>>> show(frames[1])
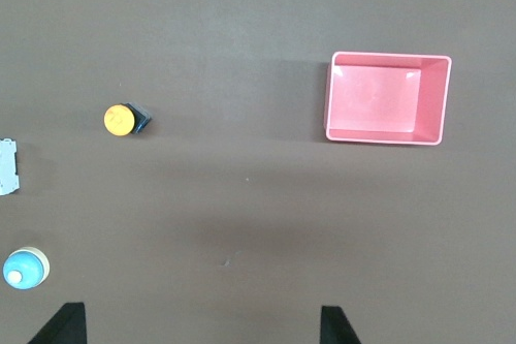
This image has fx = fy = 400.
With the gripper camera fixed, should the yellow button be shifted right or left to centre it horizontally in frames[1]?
right
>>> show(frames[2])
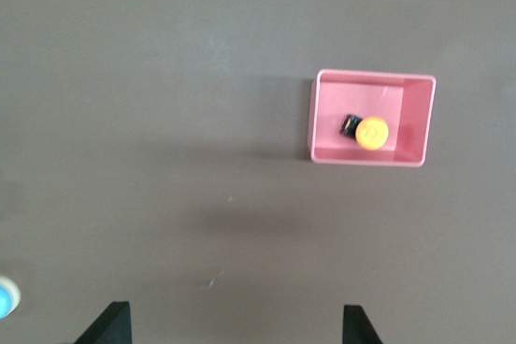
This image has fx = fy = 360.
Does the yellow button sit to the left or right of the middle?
right
